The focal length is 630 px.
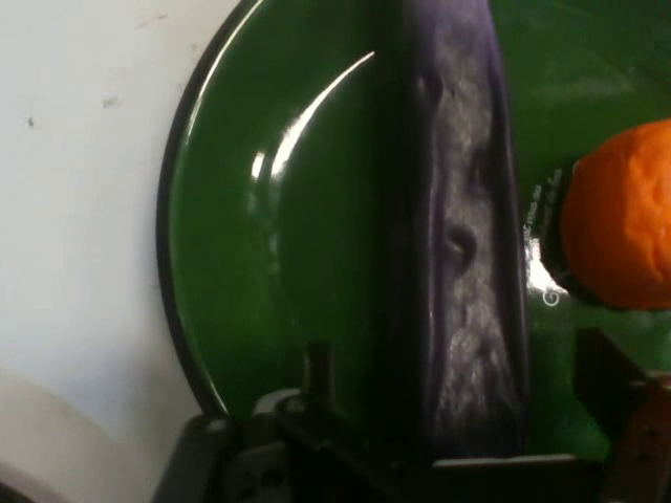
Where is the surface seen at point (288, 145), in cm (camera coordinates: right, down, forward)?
(-1.7, -3.7, 22.3)

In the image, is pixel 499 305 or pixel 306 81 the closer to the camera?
pixel 499 305

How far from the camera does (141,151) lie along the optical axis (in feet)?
0.76

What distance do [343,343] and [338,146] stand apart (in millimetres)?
69

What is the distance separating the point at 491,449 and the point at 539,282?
69 mm

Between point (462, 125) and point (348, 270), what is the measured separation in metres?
0.06

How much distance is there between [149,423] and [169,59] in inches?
5.17

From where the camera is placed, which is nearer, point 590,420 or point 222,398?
point 222,398

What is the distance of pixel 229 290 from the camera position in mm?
205

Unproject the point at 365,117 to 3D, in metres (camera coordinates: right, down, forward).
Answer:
(0.010, -0.047, 0.226)

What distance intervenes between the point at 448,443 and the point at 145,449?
0.10m

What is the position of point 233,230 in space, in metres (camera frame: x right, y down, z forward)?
(-0.034, -0.007, 0.210)

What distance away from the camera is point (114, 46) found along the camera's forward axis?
23.6cm

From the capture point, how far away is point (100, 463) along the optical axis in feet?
0.71

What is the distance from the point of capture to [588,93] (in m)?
0.23

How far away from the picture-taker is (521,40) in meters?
0.23

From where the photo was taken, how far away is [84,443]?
0.22 meters

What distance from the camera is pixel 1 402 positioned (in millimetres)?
220

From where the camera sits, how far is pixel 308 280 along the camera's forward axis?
218 mm

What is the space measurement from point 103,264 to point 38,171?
4.2 cm

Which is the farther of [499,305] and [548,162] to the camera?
[548,162]
